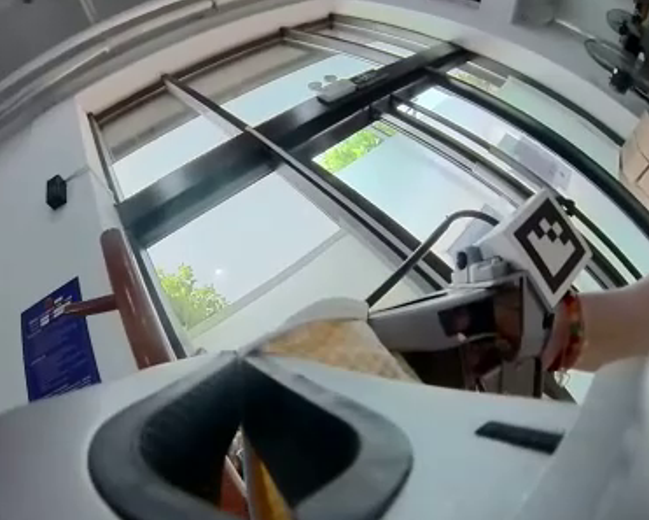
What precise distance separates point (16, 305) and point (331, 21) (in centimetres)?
467.6

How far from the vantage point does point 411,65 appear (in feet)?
6.47

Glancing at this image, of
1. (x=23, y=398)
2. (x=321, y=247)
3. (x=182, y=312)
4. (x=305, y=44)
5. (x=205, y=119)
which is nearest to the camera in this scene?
(x=23, y=398)

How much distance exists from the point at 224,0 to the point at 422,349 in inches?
147.55

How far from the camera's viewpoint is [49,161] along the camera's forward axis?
98.3 cm

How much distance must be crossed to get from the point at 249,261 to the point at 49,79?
287.2 cm

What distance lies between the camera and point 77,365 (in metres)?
0.55

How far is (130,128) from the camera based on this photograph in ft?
6.21

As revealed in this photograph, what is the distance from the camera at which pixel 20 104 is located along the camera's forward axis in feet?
3.82

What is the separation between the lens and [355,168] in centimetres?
146.8

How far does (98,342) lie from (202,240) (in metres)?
0.74

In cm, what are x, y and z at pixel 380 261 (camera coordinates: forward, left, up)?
(121.7, -24.8, -0.9)

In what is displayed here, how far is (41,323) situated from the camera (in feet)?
1.88

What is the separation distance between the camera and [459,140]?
155.1 centimetres

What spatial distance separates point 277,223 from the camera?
1.30 meters

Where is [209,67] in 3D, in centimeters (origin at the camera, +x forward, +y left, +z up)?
(240.9, 123.8, 230.3)

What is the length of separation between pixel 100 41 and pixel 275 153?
8.248ft

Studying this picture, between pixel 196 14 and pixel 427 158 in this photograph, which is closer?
pixel 427 158

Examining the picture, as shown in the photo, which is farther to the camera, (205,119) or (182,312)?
(205,119)

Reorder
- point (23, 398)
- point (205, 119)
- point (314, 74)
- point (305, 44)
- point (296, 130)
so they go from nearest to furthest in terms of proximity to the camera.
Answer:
point (23, 398), point (296, 130), point (205, 119), point (314, 74), point (305, 44)

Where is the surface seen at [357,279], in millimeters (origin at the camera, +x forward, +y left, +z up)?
(1173, -142, -82)

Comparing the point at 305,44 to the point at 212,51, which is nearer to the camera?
the point at 212,51

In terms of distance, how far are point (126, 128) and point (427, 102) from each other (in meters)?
2.75
